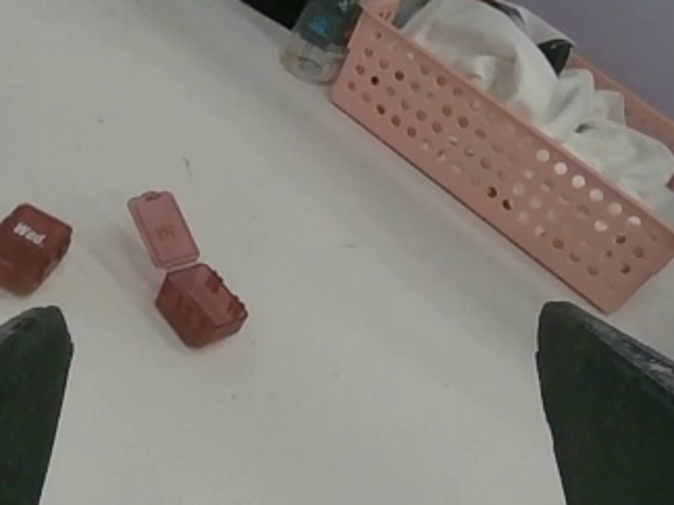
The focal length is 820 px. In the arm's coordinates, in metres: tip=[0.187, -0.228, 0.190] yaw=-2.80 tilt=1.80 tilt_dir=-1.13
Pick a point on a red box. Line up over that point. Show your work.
Red box: at (19, 254)
Spot straight below the gripper: below the picture
Error right in the picture ≈ -0.067 m
Error up in the picture ≈ 0.169 m
Picture right, in the arm's axes = (cos(yaw), sin(yaw)) = (cos(-2.80), sin(-2.80)) = (-0.942, -0.335)
Picture up, in the arm's axes = (-sin(yaw), cos(yaw)) = (0.335, -0.942)
Move = error right × picture right + error up × picture up = -0.067 × (-0.942, -0.335) + 0.169 × (0.335, -0.942) = (0.120, -0.137) m
Goal = tip + move = (0.187, -0.228) + (0.120, -0.137) = (0.307, -0.365) m
Length of the move = √(0.120² + (-0.137)²) = 0.182 m
Lined up before the move (within 0.02 m)? 0.182 ≥ 0.02, so no
